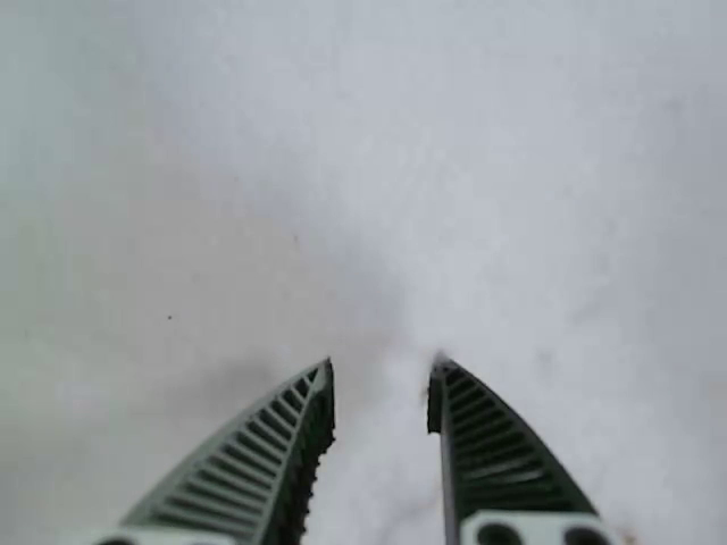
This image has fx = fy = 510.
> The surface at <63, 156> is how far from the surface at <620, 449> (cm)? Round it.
20 centimetres
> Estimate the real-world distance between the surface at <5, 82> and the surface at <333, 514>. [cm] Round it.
16 centimetres
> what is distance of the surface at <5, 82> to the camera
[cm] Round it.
15 centimetres
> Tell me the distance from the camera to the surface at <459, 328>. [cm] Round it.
16 centimetres
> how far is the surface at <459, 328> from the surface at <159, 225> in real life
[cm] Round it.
10 centimetres
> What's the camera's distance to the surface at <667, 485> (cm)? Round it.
17 centimetres
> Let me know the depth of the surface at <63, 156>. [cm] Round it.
15 centimetres
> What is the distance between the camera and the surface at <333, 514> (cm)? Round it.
16 centimetres
